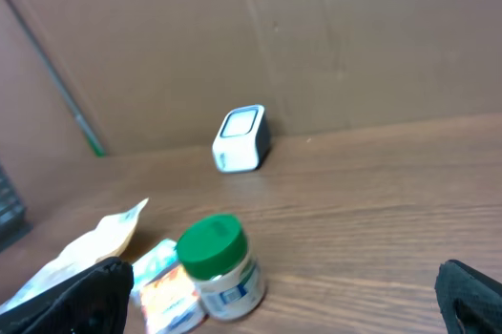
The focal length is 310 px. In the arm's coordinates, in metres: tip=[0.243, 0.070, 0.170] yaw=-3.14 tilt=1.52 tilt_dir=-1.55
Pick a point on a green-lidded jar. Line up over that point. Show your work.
Green-lidded jar: at (219, 268)
Spot straight below the gripper: below the image
Offset right in the image: about -0.096 m
Offset up in the image: about 0.127 m
Image right, in the arm's axes = (cos(yaw), sin(yaw)) = (cos(-3.14), sin(-3.14)) = (-1.000, -0.002)
Image up, in the arm's axes = (-sin(yaw), cos(yaw)) = (0.002, -1.000)
Move = offset right * image right + offset up * image up = -0.096 * (-1.000, -0.002) + 0.127 * (0.002, -1.000) = (0.096, -0.127) m
Target = tip + move = (0.243, 0.070) + (0.096, -0.127) = (0.339, -0.057) m
Distance to move = sqrt(0.096^2 + (-0.127)^2) = 0.159 m
Lined up before the move (within 0.02 m)? 0.159 >= 0.02, so no
